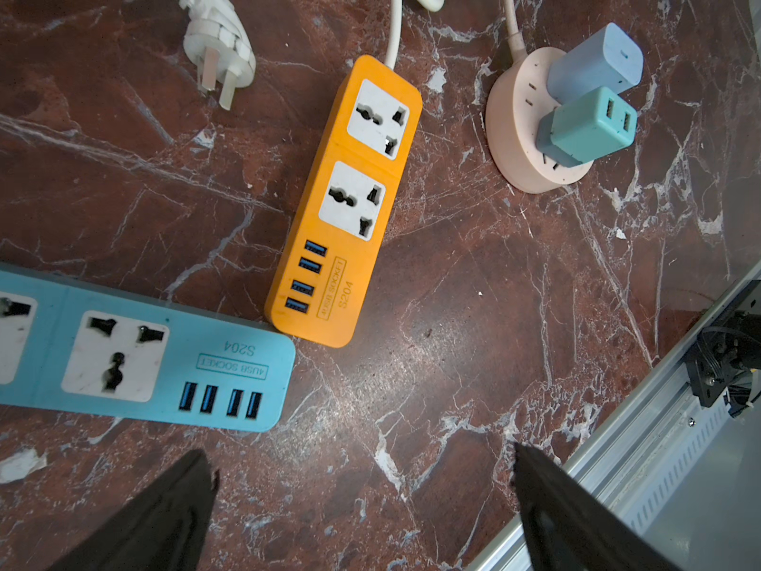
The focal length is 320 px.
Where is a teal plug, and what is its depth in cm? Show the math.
Location: (587, 123)
Edge pixels: (572, 101), (600, 157)
Span in the image = √((600 − 572)² + (157 − 101)²) = 63 px
Physical span ≈ 4.3 cm
Distance = focal length × physical span ÷ span in the image = 320 × 4.3 ÷ 63 = 21.8 cm
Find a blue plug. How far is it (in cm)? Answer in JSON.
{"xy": [594, 61], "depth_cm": 21.7}
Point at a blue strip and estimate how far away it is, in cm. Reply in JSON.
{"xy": [95, 341], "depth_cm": 14.0}
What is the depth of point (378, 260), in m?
0.23
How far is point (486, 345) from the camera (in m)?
0.26
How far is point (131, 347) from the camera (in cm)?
14.5
